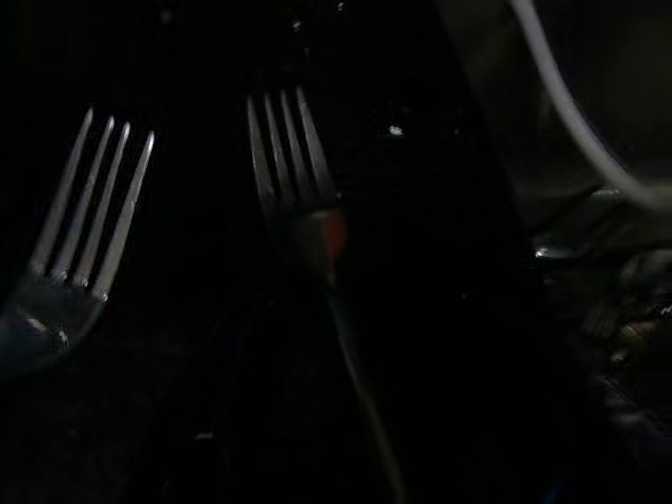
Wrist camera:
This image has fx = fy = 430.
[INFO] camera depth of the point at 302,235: 12.7 cm
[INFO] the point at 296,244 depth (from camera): 12.8 cm
